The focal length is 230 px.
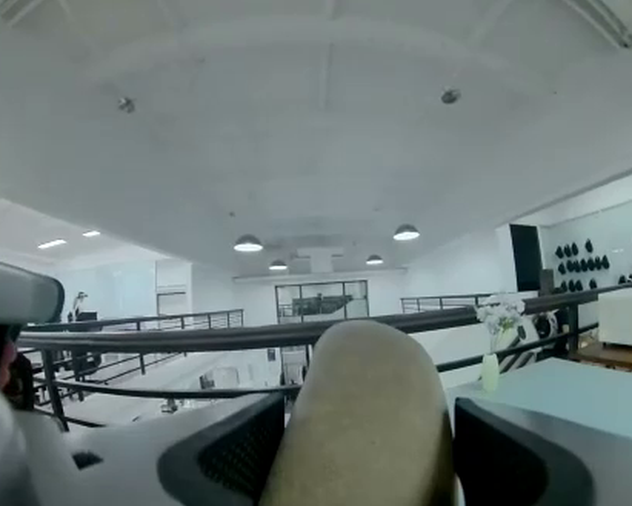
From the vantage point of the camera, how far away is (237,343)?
829mm

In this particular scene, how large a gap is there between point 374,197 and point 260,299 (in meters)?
4.922

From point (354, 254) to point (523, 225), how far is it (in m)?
4.929

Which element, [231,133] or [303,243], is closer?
[231,133]

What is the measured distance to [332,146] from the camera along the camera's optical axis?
379.1 centimetres

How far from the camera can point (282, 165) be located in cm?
425.1

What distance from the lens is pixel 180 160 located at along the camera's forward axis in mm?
3821

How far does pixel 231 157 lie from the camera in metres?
3.953

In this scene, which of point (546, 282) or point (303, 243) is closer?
point (546, 282)

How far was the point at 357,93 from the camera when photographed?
2.749 metres

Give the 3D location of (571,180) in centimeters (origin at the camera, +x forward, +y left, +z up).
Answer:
(170.6, -288.9, 102.4)

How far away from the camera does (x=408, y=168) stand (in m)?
4.152

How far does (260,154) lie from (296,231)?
3.048m

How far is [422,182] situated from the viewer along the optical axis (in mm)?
4548

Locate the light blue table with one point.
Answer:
(631, 416)

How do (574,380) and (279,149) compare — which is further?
(279,149)

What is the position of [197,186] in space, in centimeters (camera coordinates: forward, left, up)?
(460.4, 236.8, 133.2)

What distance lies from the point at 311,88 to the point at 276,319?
21.540 feet
